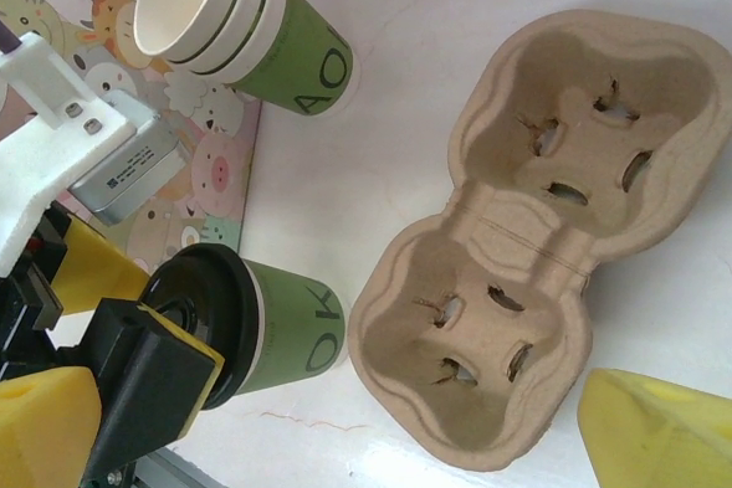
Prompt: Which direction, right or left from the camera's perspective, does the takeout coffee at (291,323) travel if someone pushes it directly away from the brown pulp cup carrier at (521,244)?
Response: Left

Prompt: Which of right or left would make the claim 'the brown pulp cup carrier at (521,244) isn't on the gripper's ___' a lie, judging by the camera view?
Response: Right

